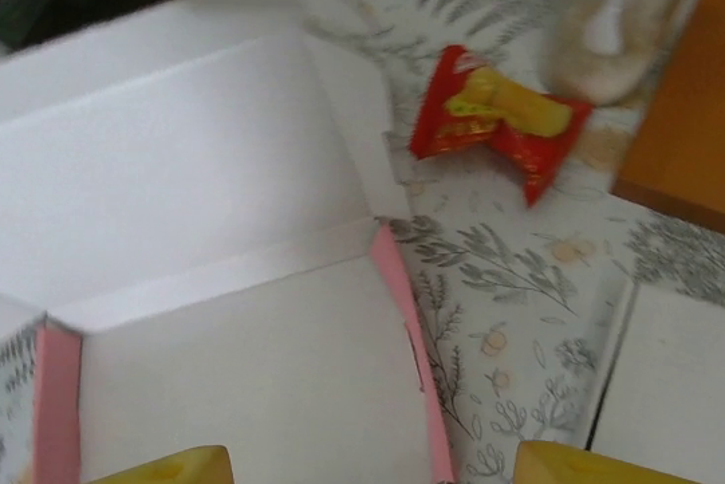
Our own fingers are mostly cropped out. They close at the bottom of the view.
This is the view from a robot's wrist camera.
Q: What's the distance between the gripper's fingertips and the white square card @ (712, 390) (inches)?
A: 7.2in.
